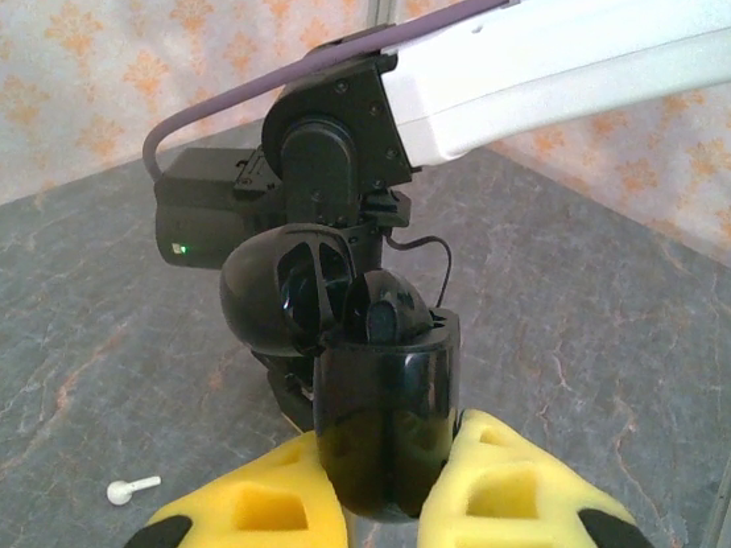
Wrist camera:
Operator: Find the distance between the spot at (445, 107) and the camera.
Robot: The distance between the lens and the spot at (445, 107) is 0.22 m.
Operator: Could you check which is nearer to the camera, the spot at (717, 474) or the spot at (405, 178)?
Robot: Comparing the spot at (717, 474) with the spot at (405, 178), the nearer to the camera is the spot at (405, 178).
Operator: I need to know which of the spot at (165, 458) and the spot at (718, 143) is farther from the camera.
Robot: In this photo, of the spot at (165, 458) and the spot at (718, 143), the more distant one is the spot at (718, 143).
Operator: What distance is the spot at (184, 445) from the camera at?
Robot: The camera sees the spot at (184, 445) at a depth of 0.39 m.
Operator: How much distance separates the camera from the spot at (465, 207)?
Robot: The distance between the lens and the spot at (465, 207) is 0.67 m.
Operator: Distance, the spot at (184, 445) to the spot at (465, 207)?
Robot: A straight line from the spot at (184, 445) to the spot at (465, 207) would be 0.44 m long.
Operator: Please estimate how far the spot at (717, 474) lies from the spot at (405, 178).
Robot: The distance separating the spot at (717, 474) and the spot at (405, 178) is roughly 0.39 m.
